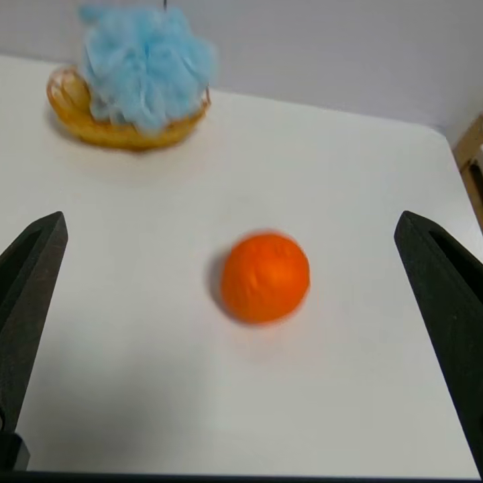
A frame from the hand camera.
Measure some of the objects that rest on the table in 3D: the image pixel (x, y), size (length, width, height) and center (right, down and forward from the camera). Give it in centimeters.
orange ball: [265, 277], [6.4, 5.5, 7.7], [1.4, 4.0, 36.6] cm

